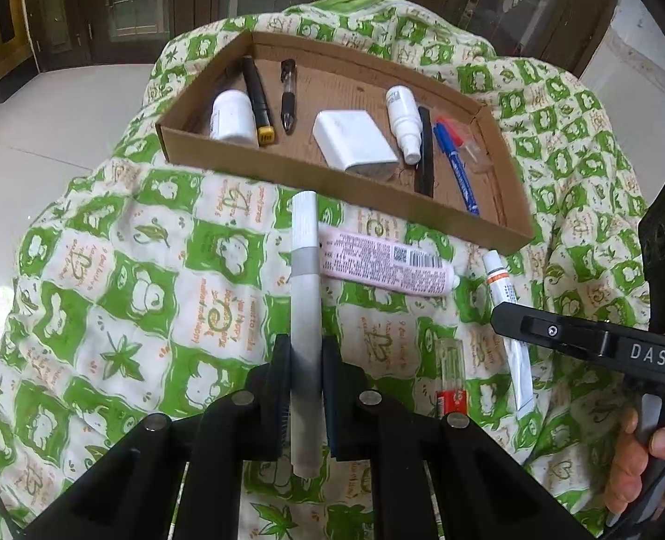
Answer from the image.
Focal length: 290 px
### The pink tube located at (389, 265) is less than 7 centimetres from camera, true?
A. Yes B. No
B

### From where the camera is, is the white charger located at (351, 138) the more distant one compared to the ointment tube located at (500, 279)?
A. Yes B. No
A

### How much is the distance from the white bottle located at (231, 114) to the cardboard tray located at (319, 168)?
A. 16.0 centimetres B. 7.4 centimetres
B

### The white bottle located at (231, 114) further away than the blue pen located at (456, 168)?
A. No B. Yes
A

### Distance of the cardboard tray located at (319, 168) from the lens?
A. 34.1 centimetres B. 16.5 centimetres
B

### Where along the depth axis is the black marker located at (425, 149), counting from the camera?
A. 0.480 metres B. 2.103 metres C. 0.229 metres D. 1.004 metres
C

